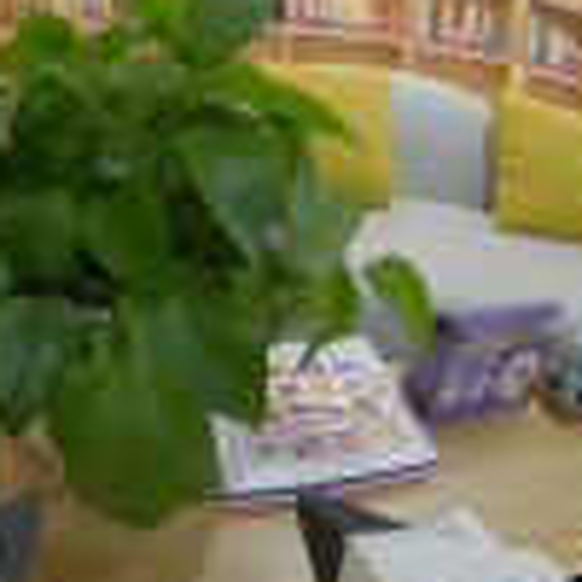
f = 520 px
Locate a picture book with one point. Write 'unknown' for anything that's not in the picture. [328, 421]
Along the viewing direction, how far away is point [148, 340]? 23.0cm
Point to a purple box, then give the depth in cm. Write 'unknown' for anything that's not in the picture. [480, 363], 46.9cm
Find a grey sofa. Give the pixel, then the depth in cm. Write 'unknown' for anything that's not in the picture. [480, 224], 121.8cm
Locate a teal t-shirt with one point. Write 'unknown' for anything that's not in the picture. unknown
